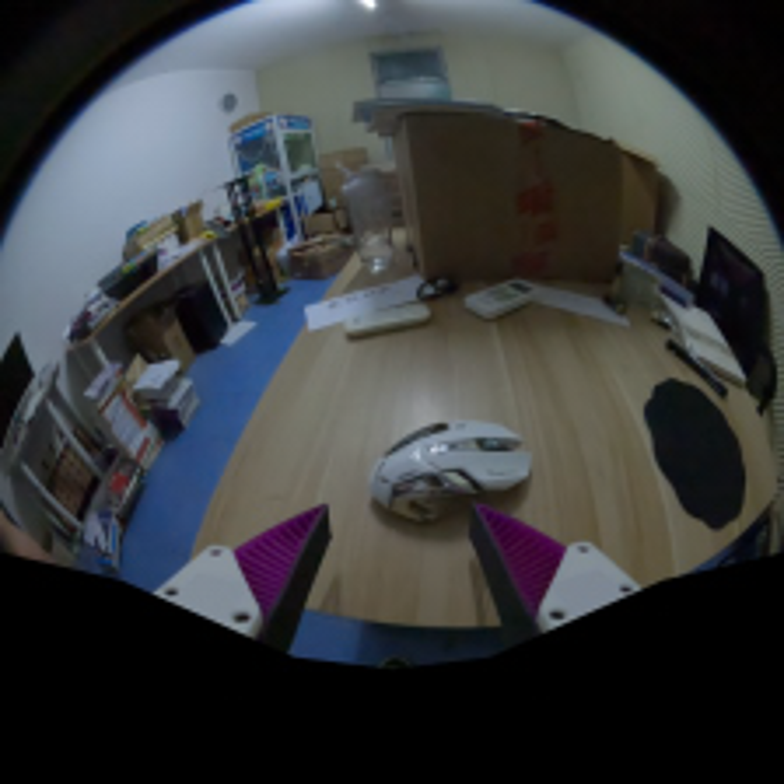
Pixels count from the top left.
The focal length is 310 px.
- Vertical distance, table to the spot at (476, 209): 134 millimetres
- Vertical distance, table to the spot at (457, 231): 97 millimetres
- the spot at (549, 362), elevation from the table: 0 millimetres
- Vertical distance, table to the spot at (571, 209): 147 millimetres
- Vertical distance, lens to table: 222 millimetres
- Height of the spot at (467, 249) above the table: 62 millimetres
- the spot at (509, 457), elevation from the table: 26 millimetres
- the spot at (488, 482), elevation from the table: 28 millimetres
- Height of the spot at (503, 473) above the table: 26 millimetres
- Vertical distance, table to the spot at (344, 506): 0 millimetres
